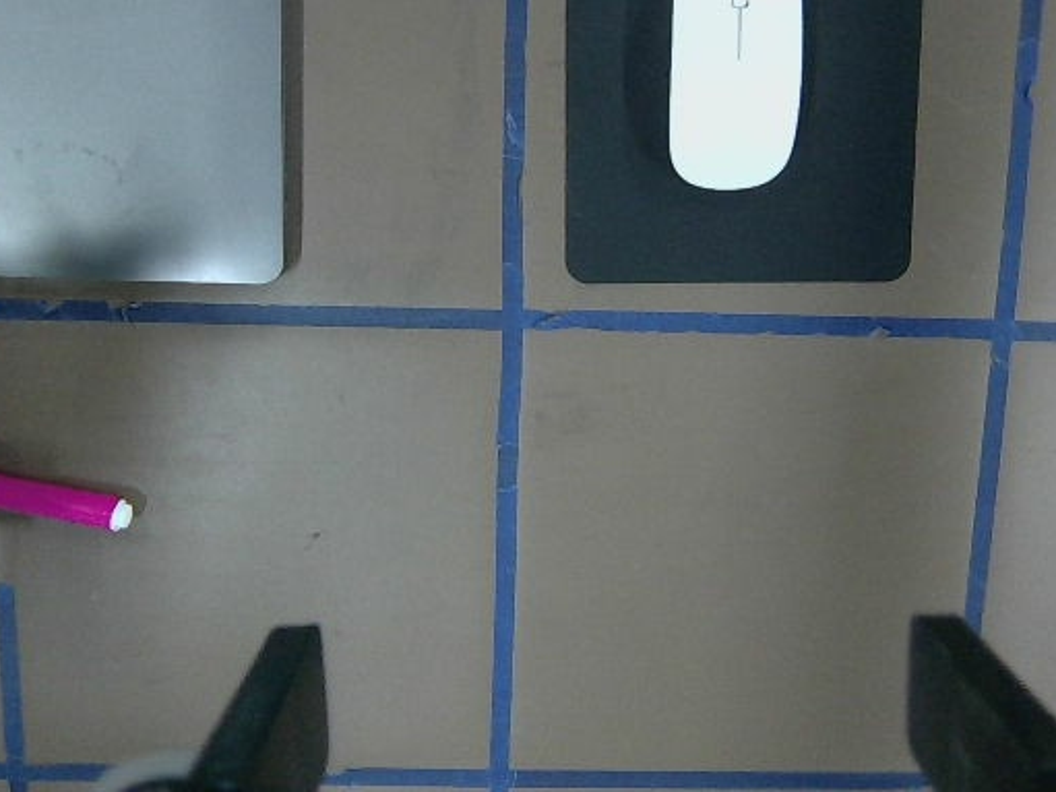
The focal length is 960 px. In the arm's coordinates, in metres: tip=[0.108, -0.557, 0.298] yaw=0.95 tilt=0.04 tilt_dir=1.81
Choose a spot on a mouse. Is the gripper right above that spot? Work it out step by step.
Mouse: pixel (734, 56)
Spot straight below the gripper: (551, 364)
Error right in the image ≈ 0.082 m
Error up in the image ≈ 0.138 m
Image right, in the arm's axes = (cos(yaw), sin(yaw)) = (cos(0.95), sin(0.95)) = (0.582, 0.813)
Image up, in the arm's axes = (-sin(yaw), cos(yaw)) = (-0.813, 0.582)
Move = error right × image right + error up × image up = 0.082 × (0.582, 0.813) + 0.138 × (-0.813, 0.582) = (-0.064, 0.147) m
Goal = tip + move = (0.108, -0.557) + (-0.064, 0.147) = (0.044, -0.410) m
Length of the move = √((-0.064)² + 0.147²) = 0.160 m
Lined up (within 0.02 m)? 0.160 ≥ 0.02, so no
